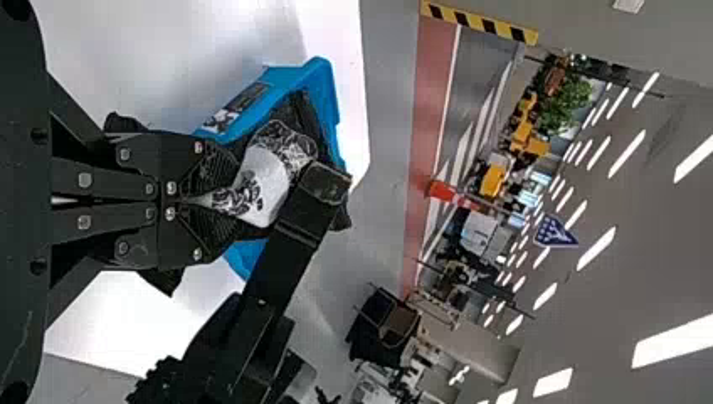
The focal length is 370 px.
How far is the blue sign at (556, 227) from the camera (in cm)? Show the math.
Real span ≈ 36.2 cm
Opposite edges: (556, 217), (556, 246)
Span in the image = 246 - 217 = 29 px
Depth = focal length × real span / span in the image = 370 × 36.2 / 29 = 461.9 cm
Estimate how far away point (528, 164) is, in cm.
981.9
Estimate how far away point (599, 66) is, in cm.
767.6
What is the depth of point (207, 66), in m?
0.381
